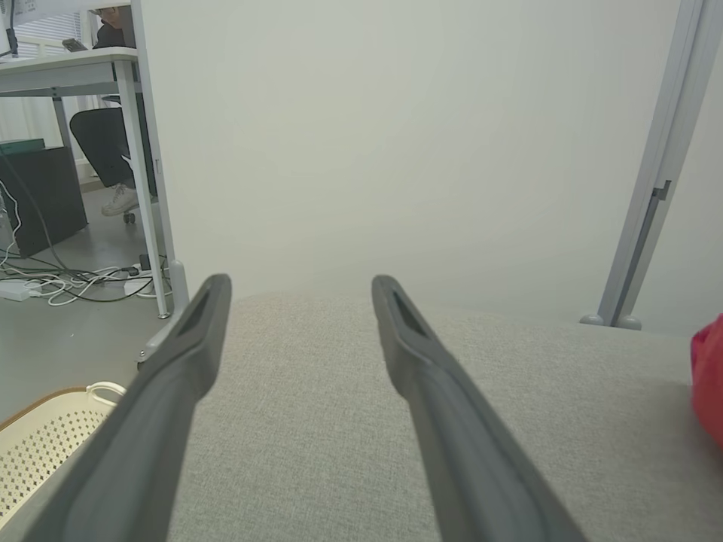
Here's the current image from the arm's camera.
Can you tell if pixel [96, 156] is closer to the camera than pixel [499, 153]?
No
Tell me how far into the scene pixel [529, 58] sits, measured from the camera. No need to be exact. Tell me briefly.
Estimated at 0.62 m.
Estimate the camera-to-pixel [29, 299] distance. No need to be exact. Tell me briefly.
That's 1.15 m.
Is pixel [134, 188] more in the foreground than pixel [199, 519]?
No
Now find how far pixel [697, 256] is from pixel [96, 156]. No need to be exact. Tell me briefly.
Straight line: 2.22 m.
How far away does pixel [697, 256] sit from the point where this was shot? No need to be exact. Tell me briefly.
The camera is 0.69 m from pixel [697, 256].
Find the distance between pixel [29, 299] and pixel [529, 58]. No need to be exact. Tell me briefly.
They're about 1.60 m apart.
